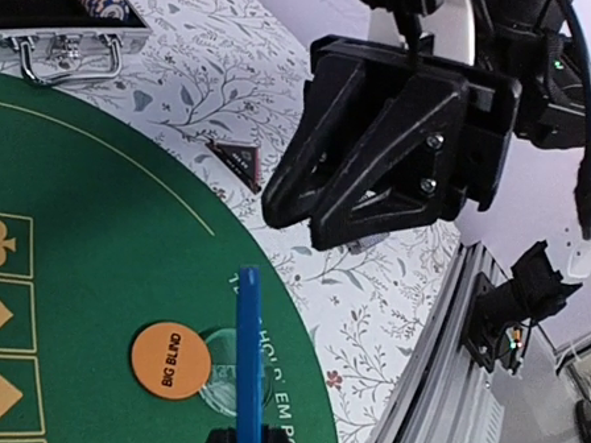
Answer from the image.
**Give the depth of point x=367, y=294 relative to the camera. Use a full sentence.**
The distance between the camera and point x=367, y=294 comes out to 17.6 inches.

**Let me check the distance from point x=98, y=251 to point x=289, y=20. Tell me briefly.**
The Euclidean distance from point x=98, y=251 to point x=289, y=20 measures 27.5 inches.

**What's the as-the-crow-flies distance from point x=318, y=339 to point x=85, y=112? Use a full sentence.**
The segment joining point x=318, y=339 and point x=85, y=112 has a length of 10.5 inches.

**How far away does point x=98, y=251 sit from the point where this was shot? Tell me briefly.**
Measured from the camera, point x=98, y=251 is 10.5 inches away.

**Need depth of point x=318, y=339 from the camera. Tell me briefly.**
The camera is separated from point x=318, y=339 by 14.3 inches.

